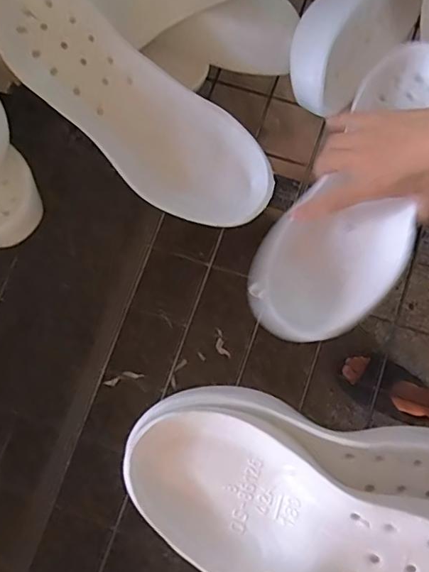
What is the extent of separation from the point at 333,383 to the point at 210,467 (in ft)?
2.908

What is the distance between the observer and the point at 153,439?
1.340 ft

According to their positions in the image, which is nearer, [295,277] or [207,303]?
[295,277]

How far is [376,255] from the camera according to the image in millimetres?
466

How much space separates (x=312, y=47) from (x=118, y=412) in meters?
1.009

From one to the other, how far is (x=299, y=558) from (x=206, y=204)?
326 mm

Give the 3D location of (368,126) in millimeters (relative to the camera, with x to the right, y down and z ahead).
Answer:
(133, -137, 431)

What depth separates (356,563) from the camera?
0.357 metres

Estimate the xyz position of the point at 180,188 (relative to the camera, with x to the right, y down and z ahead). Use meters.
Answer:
(-0.034, -0.098, 0.517)

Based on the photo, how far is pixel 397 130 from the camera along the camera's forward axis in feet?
1.338

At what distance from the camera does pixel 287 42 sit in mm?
501

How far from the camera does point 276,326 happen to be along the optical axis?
0.442m

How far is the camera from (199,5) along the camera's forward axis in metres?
0.502

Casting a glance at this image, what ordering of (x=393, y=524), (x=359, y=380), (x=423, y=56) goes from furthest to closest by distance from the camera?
(x=359, y=380) → (x=423, y=56) → (x=393, y=524)

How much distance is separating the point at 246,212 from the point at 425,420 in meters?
0.852

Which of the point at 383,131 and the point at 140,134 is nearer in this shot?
the point at 383,131

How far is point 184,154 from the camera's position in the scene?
0.513 m

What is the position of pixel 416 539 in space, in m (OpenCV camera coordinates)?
(0.140, 0.176, 0.345)

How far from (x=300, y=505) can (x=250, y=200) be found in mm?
288

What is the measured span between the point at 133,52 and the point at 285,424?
0.362m

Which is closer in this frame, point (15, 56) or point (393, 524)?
point (393, 524)

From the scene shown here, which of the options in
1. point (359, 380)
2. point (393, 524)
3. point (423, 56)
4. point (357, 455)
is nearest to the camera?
point (393, 524)

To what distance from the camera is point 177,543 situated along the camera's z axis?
39.7 centimetres
